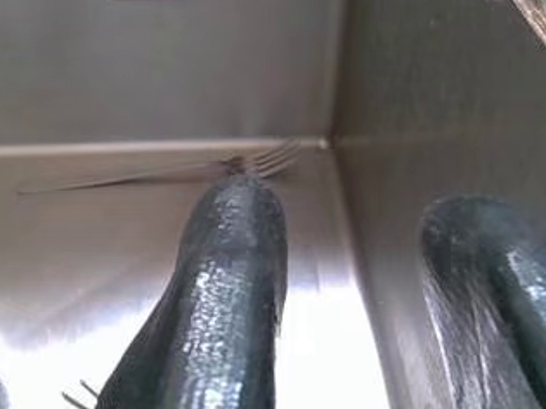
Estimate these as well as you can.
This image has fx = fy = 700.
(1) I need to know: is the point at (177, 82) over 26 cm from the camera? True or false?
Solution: true
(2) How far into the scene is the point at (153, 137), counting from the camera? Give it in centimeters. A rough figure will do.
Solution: about 49 cm
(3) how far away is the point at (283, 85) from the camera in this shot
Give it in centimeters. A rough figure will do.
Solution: about 47 cm
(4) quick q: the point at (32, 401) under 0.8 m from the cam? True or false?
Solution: true
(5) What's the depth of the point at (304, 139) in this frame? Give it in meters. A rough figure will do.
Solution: about 0.50 m
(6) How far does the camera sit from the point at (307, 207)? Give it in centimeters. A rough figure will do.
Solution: about 47 cm
